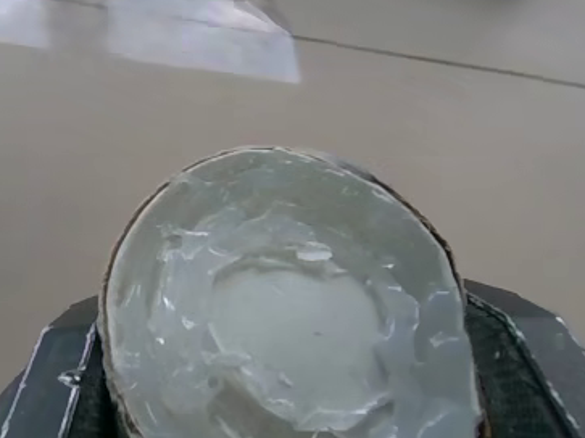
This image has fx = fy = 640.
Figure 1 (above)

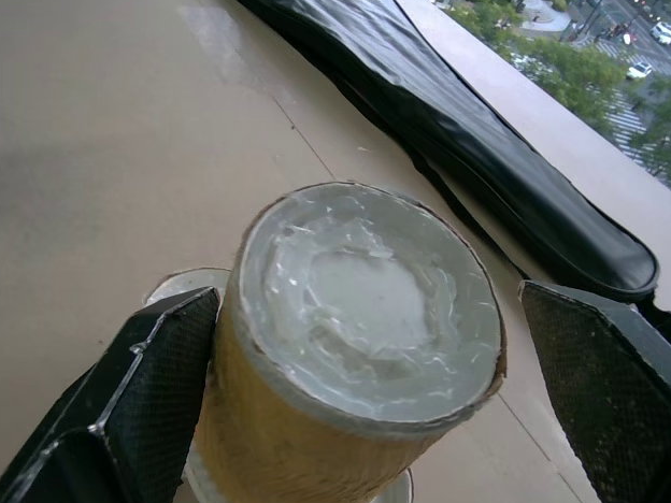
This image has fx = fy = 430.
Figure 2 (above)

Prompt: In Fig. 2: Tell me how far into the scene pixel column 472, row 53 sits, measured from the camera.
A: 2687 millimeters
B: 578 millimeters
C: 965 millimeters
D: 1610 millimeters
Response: B: 578 millimeters

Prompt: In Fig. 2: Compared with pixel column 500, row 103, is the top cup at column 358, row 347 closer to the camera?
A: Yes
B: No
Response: A: Yes

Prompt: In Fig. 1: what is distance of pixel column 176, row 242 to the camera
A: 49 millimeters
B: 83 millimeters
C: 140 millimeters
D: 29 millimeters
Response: B: 83 millimeters

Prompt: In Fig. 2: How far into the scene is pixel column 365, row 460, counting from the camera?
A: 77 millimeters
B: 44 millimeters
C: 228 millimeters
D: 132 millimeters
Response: A: 77 millimeters

